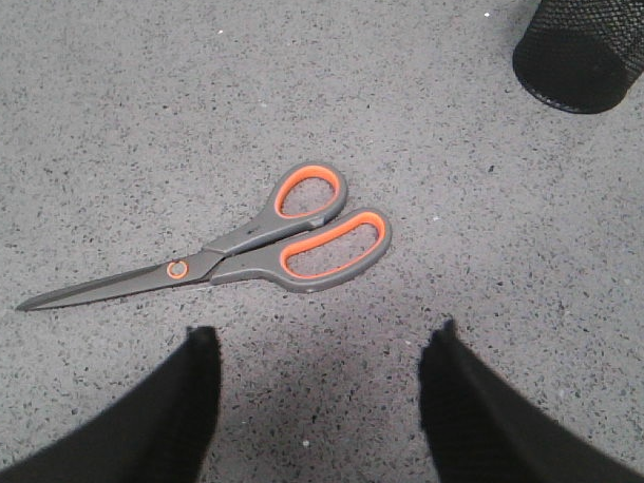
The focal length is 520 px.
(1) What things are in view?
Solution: scissors, a black mesh container, gripper fingers
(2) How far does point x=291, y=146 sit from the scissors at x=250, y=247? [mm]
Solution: 78mm
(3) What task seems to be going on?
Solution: The gripper seems to be getting ready to pick up the scissors.
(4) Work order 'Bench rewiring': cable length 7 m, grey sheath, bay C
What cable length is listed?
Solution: 7 m
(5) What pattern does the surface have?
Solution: fine dark and light speckles
